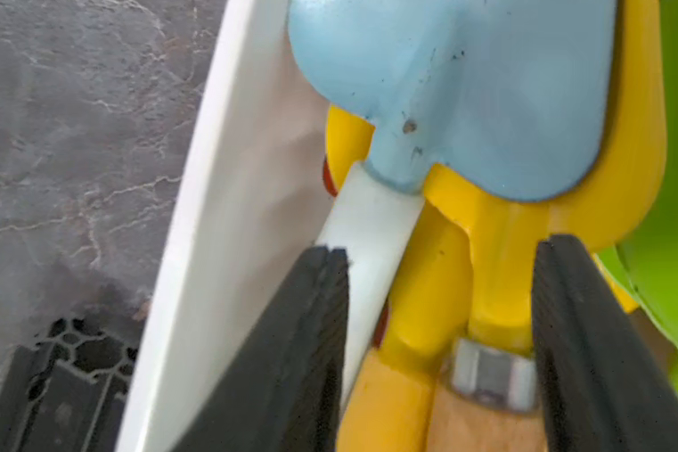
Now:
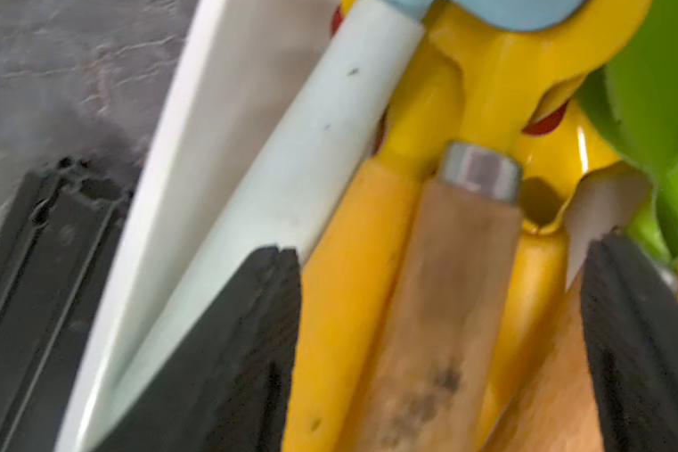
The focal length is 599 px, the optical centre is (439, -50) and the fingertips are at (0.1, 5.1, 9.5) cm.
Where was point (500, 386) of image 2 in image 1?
out of view
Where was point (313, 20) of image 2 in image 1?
[304, 162]
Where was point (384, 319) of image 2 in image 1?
out of view
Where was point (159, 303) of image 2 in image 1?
out of view
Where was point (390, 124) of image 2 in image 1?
[393, 308]
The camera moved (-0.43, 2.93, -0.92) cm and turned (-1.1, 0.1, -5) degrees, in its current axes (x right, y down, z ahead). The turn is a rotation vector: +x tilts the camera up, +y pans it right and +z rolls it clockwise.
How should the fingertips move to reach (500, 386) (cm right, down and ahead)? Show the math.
Match in image 1: out of view, so can't triangulate
Estimated depth: about 13.6 cm
Right of the camera: about 1.4 cm
Down from the camera: about 9.2 cm
Offset = (right, down, depth) - fingertips = (1.4, 9.2, 13.6) - (0.1, 5.1, 9.5) = (1.3, 4.1, 4.1) cm
Between the fingers? no
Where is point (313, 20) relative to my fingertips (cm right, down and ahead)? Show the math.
Match in image 1: (304, 162)
Lens distortion: small
Without the rotation = (304, 162) rotated by (1.1, -0.1, 5) degrees = (286, 137)
Shift in y = 137 - 20 = 117 px
Pixels from centre = 137 - (-50) = 187 px
Depth = (focal length * move down - pixels from centre * move ahead) / shift = (599 * 2.93 - 187 * (-0.92)) / 117 = (1755.07 - (-172.04)) / 117 = 1927.11 / 117 = 16.5 cm
Right of the camera = (x - centre x) * depth / focal length = (313 - 439) * 16.5 / 599 = -3.5 cm
Down from the camera = (y - centre y) * depth / focal length = (20 - (-50)) * 16.5 / 599 = 1.9 cm
Offset = (right, down, depth) - fingertips = (-3.5, 1.9, 16.5) - (0.1, 5.1, 9.5) = (-3.6, -3.2, 7.0) cm
Between the fingers? no
